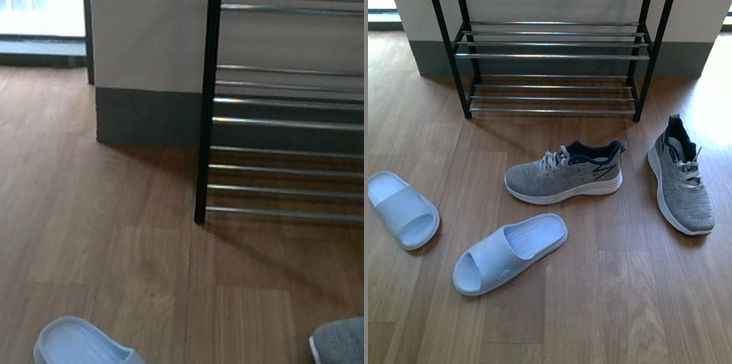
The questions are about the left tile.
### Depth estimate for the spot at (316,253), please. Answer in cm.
approximately 83.2 cm

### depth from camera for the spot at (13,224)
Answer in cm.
approximately 88.0 cm

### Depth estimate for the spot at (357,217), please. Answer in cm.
approximately 87.8 cm

